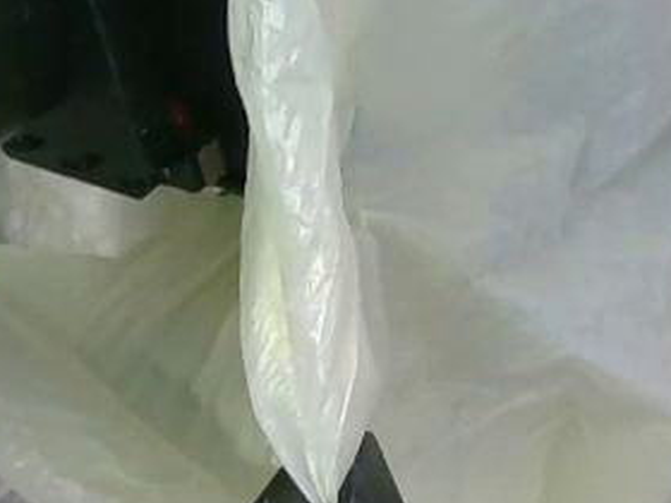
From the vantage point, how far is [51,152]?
215 millimetres

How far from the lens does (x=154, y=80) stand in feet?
0.64

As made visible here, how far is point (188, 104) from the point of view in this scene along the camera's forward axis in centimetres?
20.6

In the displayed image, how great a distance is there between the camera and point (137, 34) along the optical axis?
18.9 cm

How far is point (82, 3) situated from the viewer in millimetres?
180

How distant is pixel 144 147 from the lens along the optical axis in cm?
19.7

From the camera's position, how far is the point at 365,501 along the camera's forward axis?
4.24 inches

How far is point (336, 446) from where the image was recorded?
11.9cm
